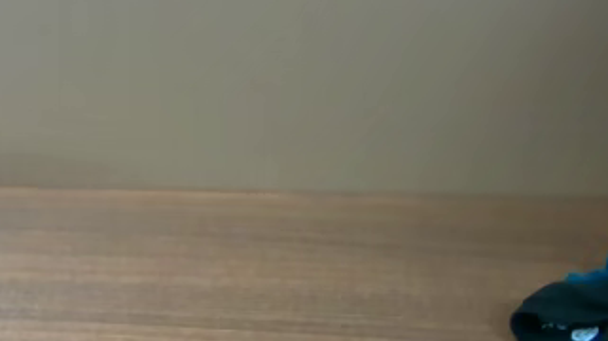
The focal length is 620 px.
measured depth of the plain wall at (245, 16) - 55.3 cm
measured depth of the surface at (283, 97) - 58.3 cm
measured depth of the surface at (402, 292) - 46.2 cm
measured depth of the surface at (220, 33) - 55.9 cm
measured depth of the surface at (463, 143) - 60.0 cm
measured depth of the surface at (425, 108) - 58.6 cm
